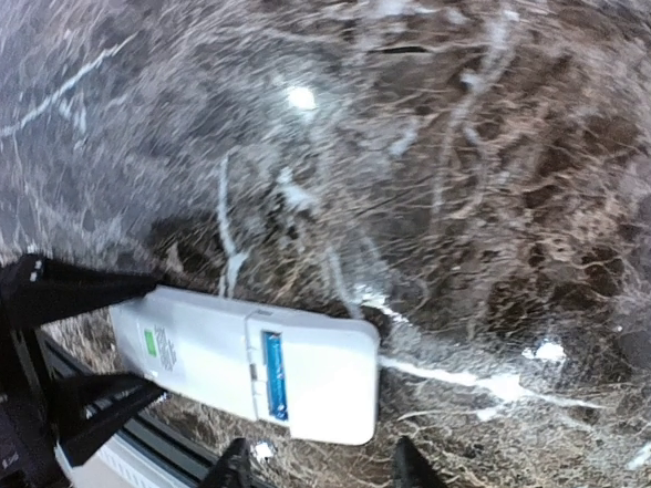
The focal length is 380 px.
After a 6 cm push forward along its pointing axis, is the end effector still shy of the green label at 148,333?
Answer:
yes
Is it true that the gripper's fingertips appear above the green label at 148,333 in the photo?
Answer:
no
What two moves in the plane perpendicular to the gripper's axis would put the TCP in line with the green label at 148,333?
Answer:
left 8.9 cm / down 2.5 cm
